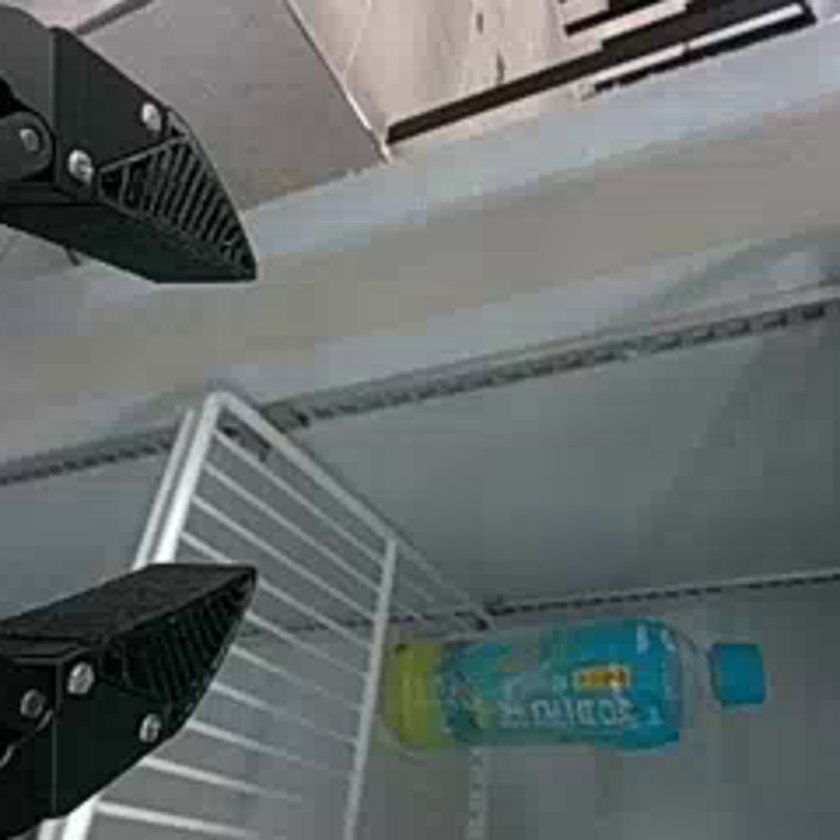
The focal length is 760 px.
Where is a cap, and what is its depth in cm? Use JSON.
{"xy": [736, 663], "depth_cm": 37.9}
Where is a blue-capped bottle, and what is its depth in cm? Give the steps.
Position in the image: (603, 684)
Opposite edges: (386, 684), (764, 684)
Size in pixels = 764 − 386 = 378 px
True size ≈ 20.0 cm
Distance = focal length × true size ÷ size in pixels = 760 × 20.0 ÷ 378 = 40.2 cm
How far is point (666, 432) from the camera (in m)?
0.372
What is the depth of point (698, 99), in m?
0.244
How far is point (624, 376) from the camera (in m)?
0.336
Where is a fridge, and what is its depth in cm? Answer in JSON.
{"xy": [617, 341], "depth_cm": 31.5}
